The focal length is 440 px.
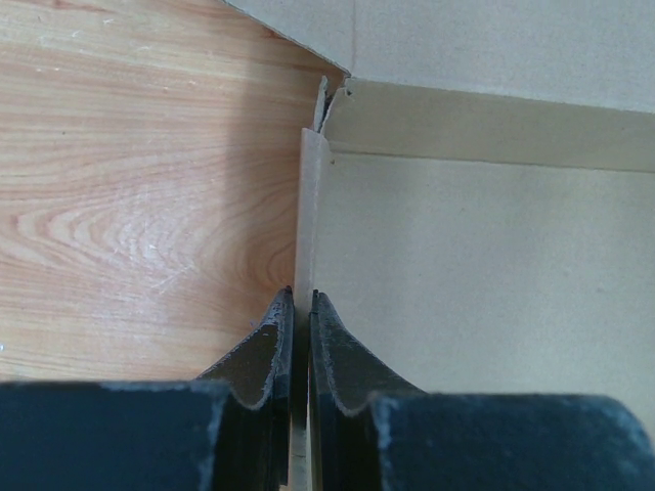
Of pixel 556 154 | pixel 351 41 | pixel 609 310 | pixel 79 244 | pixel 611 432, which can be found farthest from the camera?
pixel 609 310

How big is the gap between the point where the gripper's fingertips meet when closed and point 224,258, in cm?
4.6

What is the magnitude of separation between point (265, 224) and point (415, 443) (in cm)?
15.4

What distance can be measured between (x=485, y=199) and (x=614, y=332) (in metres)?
0.102

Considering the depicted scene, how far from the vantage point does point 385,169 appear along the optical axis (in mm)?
192

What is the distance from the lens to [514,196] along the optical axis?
20.9 centimetres

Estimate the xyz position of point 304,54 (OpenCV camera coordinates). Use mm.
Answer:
(-9, -76, 175)

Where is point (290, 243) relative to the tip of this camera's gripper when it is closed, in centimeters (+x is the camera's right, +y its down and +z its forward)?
(-0.7, -1.9, 3.4)

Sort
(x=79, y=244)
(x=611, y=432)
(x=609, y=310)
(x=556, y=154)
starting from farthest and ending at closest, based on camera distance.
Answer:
1. (x=609, y=310)
2. (x=556, y=154)
3. (x=79, y=244)
4. (x=611, y=432)

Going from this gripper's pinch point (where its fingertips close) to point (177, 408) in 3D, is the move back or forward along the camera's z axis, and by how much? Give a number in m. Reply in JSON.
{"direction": "back", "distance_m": 0.117}

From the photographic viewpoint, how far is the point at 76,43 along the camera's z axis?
157 mm

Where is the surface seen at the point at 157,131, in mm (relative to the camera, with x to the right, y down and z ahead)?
(-66, -44, 167)

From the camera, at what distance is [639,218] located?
0.226m

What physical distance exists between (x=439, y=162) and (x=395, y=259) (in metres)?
0.047

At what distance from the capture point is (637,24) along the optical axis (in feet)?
0.527

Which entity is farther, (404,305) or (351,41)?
(404,305)

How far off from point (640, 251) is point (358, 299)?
0.149 m

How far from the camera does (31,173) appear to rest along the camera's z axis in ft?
0.522

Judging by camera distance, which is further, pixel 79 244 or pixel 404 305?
pixel 404 305

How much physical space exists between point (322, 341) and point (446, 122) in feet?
0.357

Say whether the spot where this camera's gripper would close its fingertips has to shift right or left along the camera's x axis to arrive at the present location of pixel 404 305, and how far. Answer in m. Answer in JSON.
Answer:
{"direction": "right", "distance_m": 0.043}

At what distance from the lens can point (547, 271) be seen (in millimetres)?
218

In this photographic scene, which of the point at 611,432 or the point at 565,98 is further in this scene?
the point at 565,98

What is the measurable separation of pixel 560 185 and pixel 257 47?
153mm

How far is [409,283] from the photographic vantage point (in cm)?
20.1

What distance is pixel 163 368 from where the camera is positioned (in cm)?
17.8

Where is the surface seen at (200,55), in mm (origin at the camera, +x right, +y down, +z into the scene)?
(-49, -73, 167)
